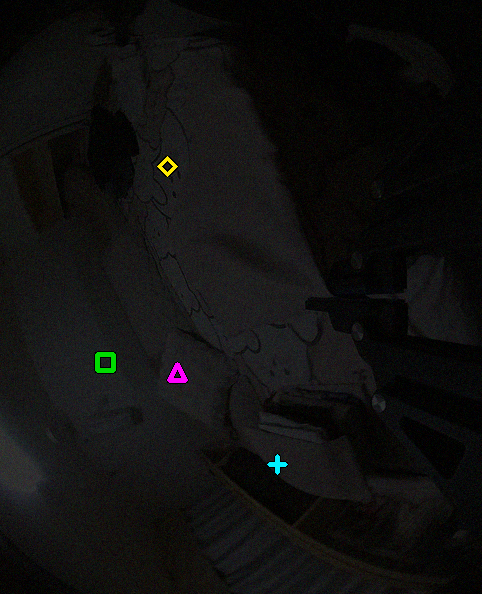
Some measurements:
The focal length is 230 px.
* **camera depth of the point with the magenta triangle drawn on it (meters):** 0.896
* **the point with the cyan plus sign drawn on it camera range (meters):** 0.458
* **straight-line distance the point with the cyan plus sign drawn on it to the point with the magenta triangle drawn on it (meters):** 0.588
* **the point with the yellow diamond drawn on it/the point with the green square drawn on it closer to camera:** point with the yellow diamond drawn on it
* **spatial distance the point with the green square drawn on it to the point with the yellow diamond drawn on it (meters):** 1.197
